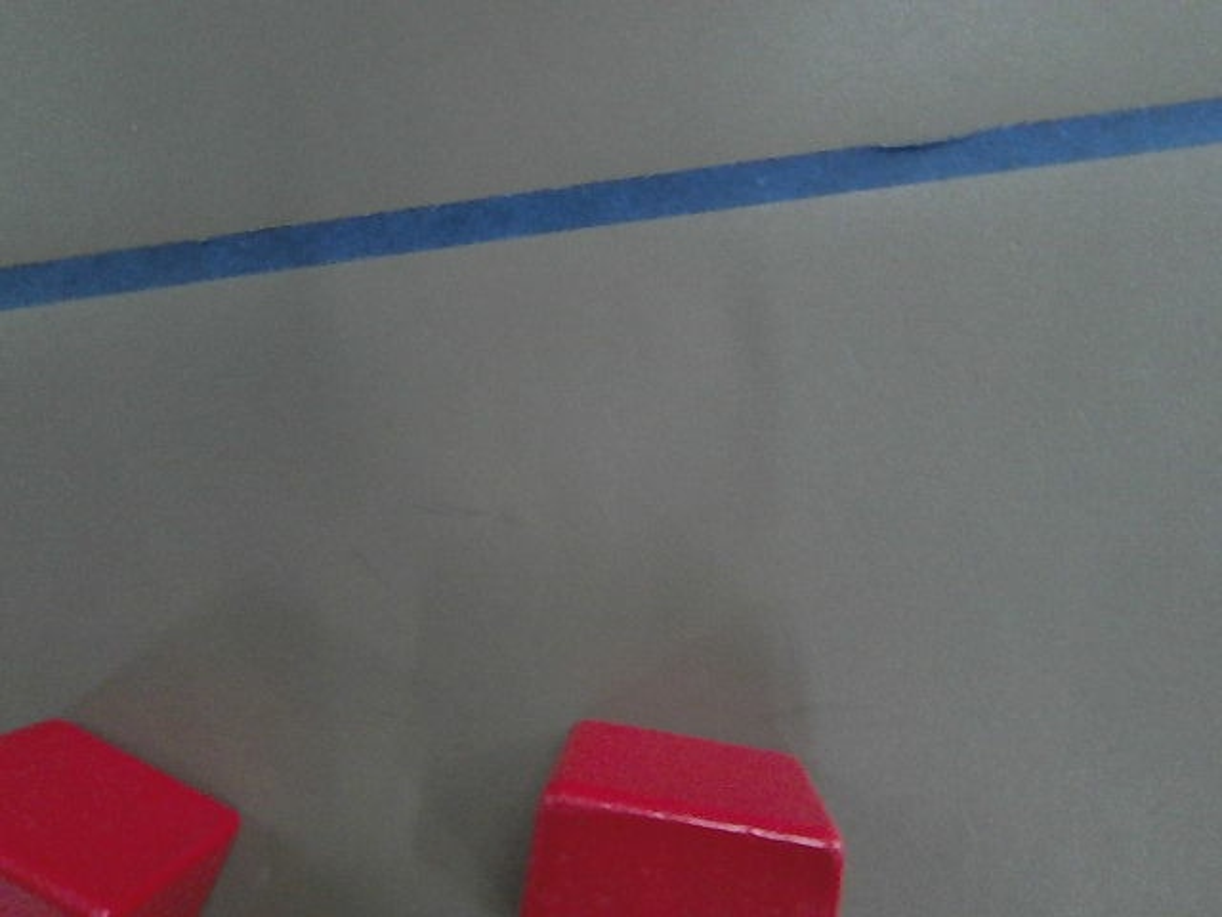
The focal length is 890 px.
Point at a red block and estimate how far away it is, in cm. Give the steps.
Position in the image: (659, 822)
Edge pixels: (537, 819), (829, 819)
Size in the image = 829 - 537 = 292 px
Actual size ~ 5.1 cm
Depth = focal length * actual size / size in the image = 890 * 5.1 / 292 = 15.5 cm
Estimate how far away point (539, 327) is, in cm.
20.1
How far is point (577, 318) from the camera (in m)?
0.20
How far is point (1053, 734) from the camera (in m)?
0.19
